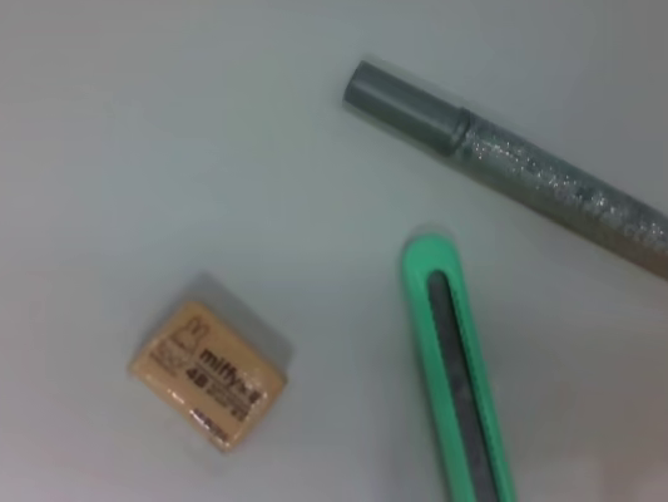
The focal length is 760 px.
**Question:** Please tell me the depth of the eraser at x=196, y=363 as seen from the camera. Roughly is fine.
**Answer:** about 176 millimetres

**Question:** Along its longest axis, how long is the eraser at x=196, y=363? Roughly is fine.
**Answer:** about 31 millimetres

